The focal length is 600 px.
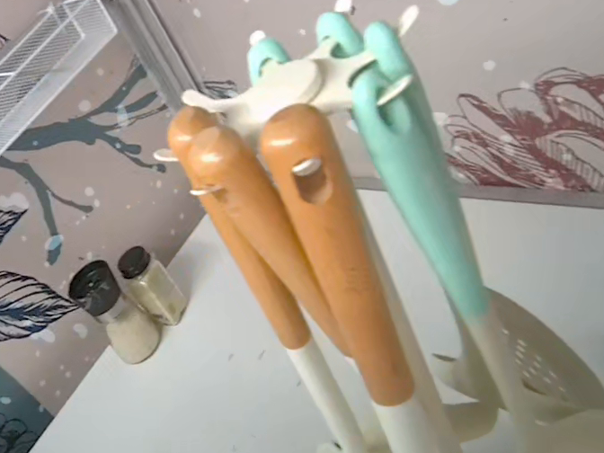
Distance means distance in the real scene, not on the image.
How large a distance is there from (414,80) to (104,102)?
2.265 feet

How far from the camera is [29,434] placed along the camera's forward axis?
2.585 feet

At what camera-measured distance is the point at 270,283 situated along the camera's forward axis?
0.274 m

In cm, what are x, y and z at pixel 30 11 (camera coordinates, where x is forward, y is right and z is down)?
(72.9, -34.8, -26.3)

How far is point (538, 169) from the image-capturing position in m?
0.755

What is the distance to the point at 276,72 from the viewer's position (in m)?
0.243

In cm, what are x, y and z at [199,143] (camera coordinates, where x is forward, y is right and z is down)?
(20.9, -3.6, -2.7)

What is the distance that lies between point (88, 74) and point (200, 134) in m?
0.678

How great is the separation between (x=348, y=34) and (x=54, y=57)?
1.864 ft

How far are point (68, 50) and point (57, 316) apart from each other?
13.63 inches

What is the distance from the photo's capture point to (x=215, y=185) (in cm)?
21.0

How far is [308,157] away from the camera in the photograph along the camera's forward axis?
0.652ft

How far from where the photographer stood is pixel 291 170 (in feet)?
0.661

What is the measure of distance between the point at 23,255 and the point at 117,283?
0.151 m

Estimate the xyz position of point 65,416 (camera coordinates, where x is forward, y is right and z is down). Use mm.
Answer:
(748, -311, 237)

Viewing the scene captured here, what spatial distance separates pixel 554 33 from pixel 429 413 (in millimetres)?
471

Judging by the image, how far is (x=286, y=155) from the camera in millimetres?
199

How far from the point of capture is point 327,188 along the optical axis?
0.210m
